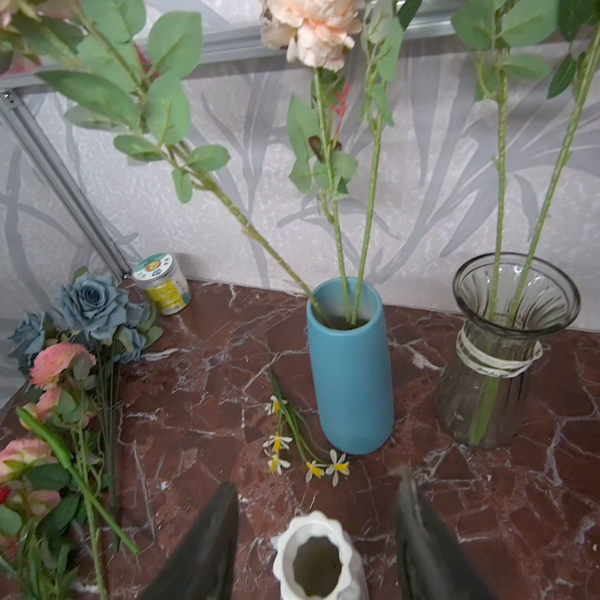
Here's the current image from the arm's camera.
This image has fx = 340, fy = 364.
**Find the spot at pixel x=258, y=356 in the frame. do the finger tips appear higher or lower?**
lower

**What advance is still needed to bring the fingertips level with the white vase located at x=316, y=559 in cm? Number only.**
8.0

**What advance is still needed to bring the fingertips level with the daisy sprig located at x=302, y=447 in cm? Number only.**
26.4

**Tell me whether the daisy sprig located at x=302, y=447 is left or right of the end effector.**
left

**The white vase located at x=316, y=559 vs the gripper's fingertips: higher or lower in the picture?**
lower

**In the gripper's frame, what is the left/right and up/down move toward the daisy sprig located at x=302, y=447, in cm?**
left 1.9; down 27.9

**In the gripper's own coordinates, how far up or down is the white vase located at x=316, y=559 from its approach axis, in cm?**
down 17.9

